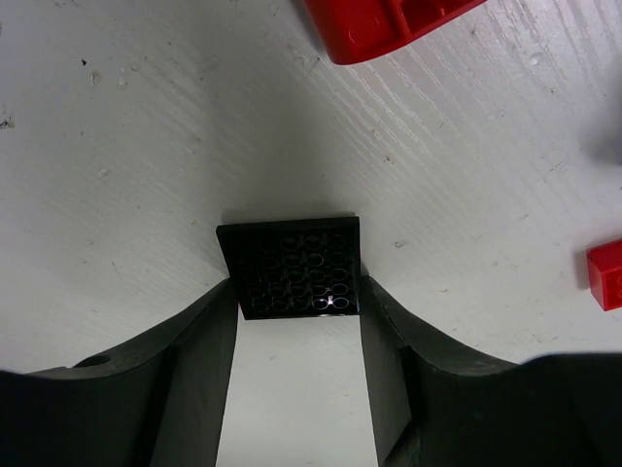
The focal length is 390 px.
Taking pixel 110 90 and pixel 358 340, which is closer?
pixel 110 90

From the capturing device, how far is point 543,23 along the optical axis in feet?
0.297

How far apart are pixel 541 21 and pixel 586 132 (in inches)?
1.44

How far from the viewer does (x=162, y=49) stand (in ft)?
0.312

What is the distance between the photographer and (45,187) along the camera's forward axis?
0.401ft

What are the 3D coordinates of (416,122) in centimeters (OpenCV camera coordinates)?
(2.9, -3.2, 10.7)

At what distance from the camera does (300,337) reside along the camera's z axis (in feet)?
0.566

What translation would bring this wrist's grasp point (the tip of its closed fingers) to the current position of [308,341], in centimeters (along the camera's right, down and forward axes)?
(0.3, 2.9, 2.6)

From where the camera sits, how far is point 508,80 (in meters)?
0.099

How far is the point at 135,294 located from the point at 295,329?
2.69 inches

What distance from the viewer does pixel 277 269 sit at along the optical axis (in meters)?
0.140

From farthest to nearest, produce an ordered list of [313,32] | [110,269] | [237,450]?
1. [237,450]
2. [110,269]
3. [313,32]

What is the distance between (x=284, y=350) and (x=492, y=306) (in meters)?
0.093

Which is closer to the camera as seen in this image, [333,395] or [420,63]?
[420,63]

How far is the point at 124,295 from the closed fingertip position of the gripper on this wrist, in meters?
0.072

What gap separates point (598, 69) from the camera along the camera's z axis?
9.7 cm

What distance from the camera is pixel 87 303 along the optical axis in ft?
0.523

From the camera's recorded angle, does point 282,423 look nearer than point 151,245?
No

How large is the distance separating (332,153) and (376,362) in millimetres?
61

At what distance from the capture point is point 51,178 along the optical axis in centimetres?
12.0

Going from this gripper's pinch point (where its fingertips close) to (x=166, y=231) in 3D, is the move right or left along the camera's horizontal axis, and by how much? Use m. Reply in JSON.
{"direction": "left", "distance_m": 0.046}

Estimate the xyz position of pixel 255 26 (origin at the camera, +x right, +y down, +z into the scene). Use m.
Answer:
(-0.014, -0.050, 0.092)

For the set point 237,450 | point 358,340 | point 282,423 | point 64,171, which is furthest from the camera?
point 237,450

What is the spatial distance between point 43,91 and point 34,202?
0.042 metres

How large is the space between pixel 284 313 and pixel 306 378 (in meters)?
0.057

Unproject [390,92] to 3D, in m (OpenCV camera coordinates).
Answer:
(0.021, -0.038, 0.102)

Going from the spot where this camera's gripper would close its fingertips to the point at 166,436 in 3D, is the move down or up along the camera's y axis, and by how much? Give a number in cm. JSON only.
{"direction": "down", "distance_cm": 1.9}
